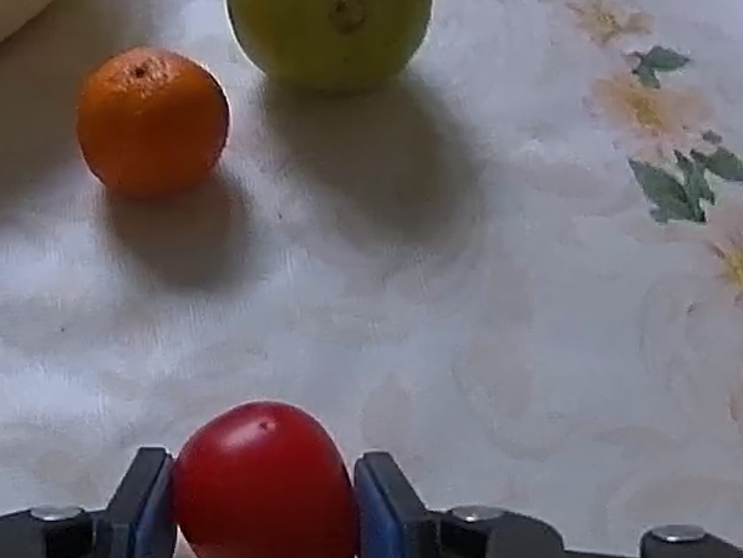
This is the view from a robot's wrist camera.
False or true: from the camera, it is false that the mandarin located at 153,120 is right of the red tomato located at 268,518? true
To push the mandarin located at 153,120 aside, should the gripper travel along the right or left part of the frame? left
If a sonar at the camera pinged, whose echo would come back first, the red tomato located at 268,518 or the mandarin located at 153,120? the red tomato
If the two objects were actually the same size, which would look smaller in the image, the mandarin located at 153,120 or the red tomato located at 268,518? the mandarin
